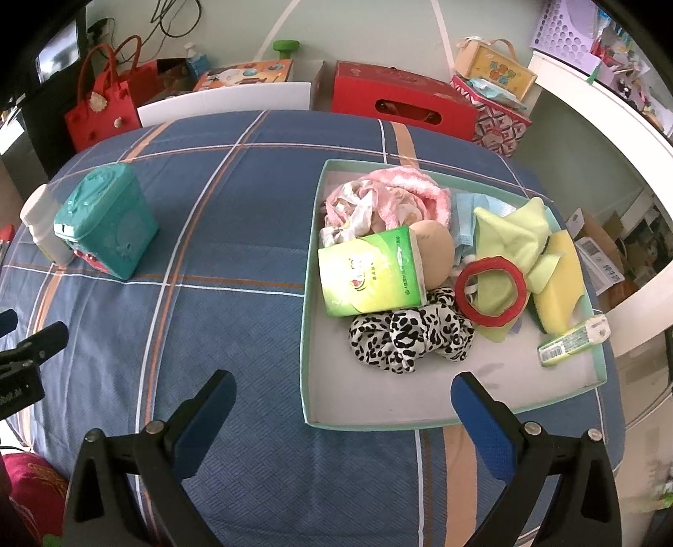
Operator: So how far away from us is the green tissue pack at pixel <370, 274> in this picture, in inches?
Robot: I'd say 5.9in.
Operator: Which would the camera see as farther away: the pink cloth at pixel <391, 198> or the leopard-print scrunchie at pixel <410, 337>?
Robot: The pink cloth, by depth.
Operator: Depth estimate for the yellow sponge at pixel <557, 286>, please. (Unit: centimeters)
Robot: I'd estimate 16.6cm.
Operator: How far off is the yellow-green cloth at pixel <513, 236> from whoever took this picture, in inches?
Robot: I'd estimate 6.6in.
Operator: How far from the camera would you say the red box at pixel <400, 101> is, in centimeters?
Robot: Somewhere near 41.9cm.
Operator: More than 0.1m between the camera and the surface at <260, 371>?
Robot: yes
